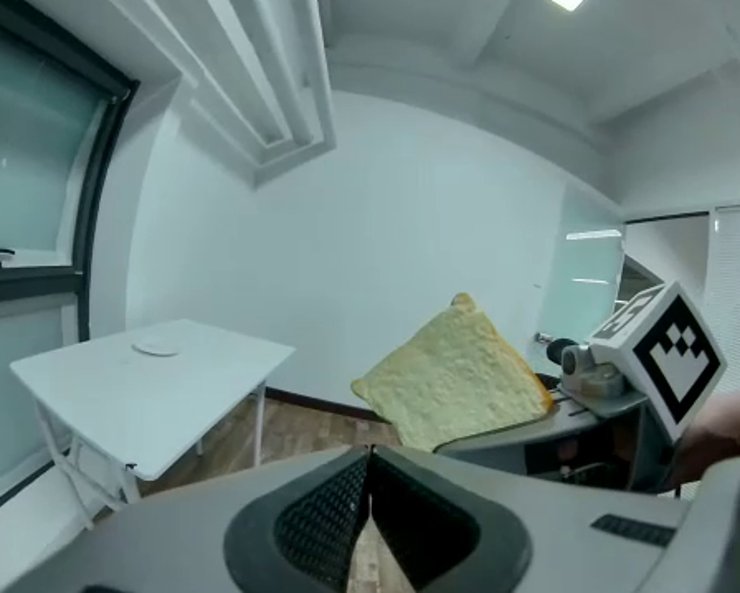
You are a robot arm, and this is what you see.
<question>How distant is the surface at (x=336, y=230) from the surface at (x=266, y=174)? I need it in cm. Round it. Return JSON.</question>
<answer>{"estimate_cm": 65}</answer>
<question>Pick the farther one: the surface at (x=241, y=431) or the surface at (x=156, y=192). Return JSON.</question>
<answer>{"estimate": "surface at (x=241, y=431)"}</answer>
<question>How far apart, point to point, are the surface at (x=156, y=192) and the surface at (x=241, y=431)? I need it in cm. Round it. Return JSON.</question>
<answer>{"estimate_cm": 143}</answer>
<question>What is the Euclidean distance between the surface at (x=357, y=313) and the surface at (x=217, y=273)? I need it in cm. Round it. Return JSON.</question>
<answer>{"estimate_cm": 94}</answer>
